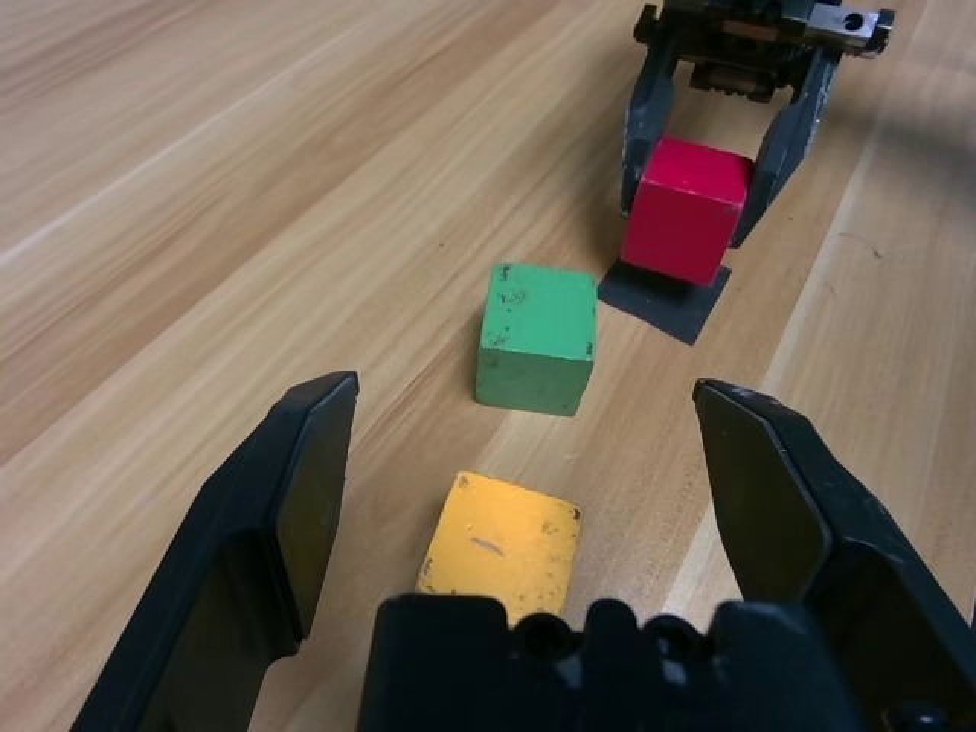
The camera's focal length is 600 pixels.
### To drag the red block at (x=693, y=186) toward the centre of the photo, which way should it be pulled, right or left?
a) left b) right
a

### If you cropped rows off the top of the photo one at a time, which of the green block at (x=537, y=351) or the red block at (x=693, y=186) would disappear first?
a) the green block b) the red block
b

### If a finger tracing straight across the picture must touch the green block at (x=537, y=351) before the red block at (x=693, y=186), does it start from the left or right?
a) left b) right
a

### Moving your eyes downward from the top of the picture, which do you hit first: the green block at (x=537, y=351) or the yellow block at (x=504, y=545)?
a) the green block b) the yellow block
a

